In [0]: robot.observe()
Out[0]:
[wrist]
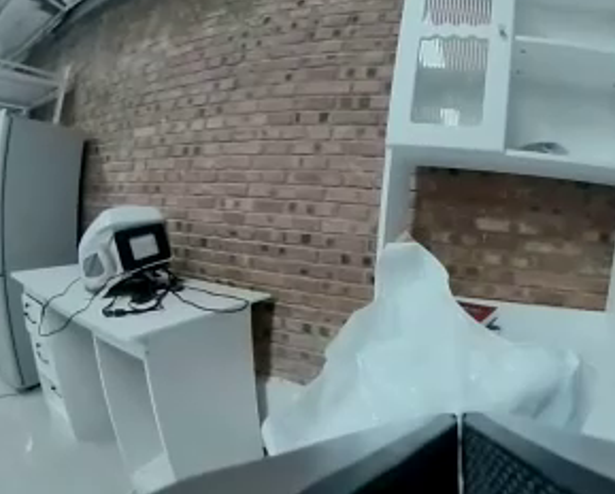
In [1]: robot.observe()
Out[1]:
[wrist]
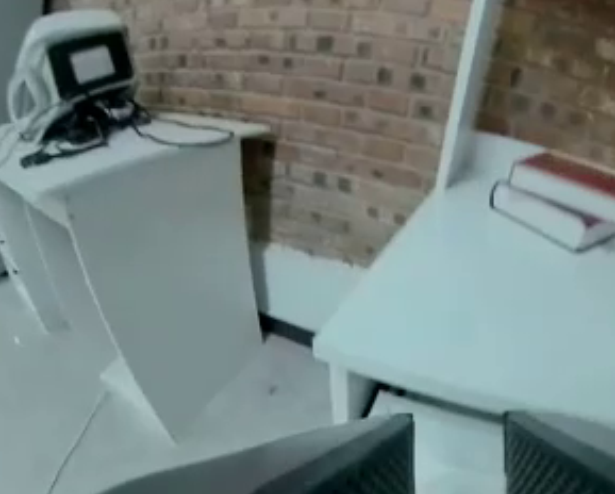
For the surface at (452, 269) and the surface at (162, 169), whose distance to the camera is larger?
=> The surface at (162, 169).
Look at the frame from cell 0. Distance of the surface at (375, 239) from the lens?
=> 1128 mm.
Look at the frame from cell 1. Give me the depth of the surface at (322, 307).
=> 1073 mm.
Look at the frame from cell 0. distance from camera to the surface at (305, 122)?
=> 1249 mm.
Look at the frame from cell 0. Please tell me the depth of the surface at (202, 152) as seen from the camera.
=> 1529 mm.
